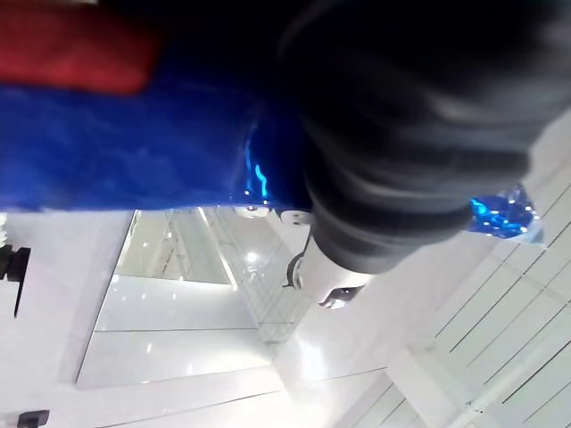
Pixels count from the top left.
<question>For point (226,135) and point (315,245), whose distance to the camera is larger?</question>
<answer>point (315,245)</answer>
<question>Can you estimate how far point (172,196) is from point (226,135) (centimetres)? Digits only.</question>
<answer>2.2</answer>
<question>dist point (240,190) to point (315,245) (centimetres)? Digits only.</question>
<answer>3.0</answer>
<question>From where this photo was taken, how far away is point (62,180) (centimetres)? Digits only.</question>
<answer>6.0</answer>
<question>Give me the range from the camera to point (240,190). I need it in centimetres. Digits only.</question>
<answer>7.2</answer>
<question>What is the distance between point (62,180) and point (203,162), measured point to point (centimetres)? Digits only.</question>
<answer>3.1</answer>
